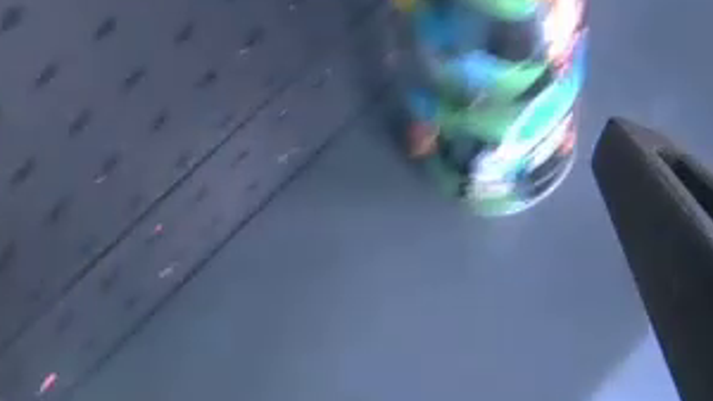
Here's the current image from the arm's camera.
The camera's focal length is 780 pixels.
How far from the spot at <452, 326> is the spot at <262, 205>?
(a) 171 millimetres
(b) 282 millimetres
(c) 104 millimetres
(c)
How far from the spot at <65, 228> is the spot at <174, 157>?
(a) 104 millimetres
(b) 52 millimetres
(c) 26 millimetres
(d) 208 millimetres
(b)
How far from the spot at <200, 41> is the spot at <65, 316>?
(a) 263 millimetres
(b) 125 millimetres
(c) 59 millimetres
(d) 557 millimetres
(b)
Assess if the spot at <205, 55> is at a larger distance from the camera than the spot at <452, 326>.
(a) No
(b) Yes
(a)
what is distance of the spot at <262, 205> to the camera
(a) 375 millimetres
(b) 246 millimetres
(a)
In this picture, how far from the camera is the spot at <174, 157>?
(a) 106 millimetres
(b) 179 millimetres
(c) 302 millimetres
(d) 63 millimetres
(c)
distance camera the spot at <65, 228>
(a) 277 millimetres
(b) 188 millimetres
(a)
